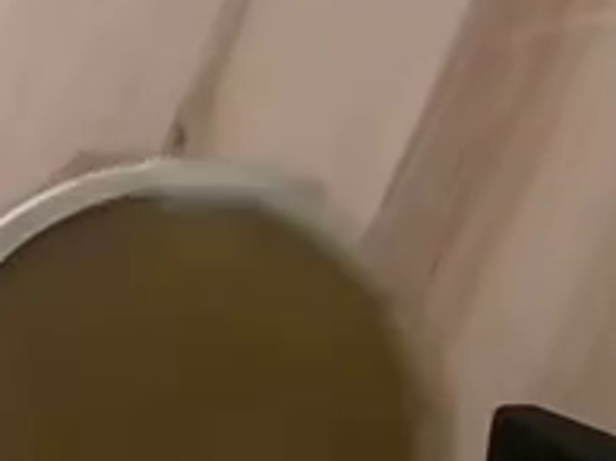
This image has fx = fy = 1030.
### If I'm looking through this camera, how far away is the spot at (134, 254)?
Around 101 millimeters

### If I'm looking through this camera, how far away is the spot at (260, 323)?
Around 106 millimeters

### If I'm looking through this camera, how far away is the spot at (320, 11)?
Around 221 millimeters

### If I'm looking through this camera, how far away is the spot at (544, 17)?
Around 235 millimeters

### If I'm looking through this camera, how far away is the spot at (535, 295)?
Around 238 millimeters

